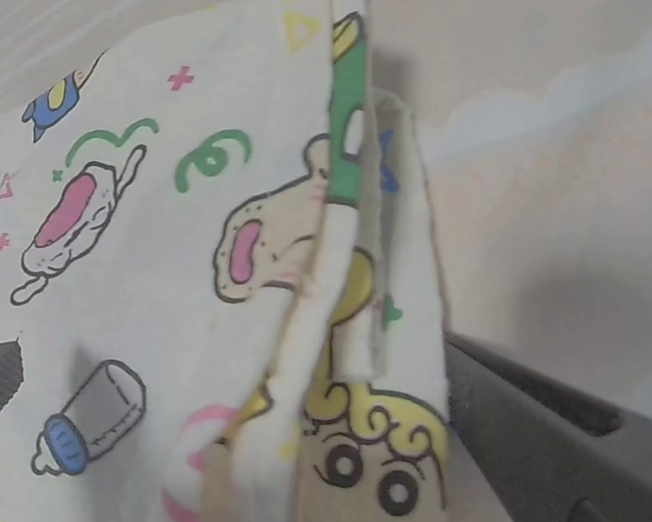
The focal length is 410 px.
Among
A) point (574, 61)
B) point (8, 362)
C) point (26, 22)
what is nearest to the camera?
point (8, 362)

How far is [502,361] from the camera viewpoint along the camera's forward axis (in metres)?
0.082

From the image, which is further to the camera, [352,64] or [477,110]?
[477,110]

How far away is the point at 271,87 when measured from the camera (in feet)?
0.281

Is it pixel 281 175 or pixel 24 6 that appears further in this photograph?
pixel 24 6

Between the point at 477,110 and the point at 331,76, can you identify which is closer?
the point at 331,76

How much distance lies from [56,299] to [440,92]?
0.122m

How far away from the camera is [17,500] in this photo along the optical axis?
9.3cm

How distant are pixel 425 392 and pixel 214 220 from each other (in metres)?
0.057

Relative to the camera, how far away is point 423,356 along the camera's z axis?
91 millimetres

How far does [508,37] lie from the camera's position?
11.0cm

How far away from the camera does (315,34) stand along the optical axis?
0.083 meters

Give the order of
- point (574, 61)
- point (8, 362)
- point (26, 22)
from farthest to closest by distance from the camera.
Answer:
point (26, 22) → point (574, 61) → point (8, 362)

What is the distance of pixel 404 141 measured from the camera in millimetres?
111

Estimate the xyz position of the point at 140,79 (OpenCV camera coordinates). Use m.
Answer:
(-0.052, -0.051, 0.101)

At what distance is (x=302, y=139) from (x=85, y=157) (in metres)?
0.071

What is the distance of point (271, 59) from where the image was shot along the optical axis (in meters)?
0.087

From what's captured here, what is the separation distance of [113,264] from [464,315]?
8.3cm

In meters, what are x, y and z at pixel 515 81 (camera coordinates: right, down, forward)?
(0.054, -0.045, 0.106)

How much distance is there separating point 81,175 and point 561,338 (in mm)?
128

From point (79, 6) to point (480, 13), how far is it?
29.2cm

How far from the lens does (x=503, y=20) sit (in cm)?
11.2

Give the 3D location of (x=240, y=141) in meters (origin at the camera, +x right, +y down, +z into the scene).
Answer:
(-0.018, -0.026, 0.087)
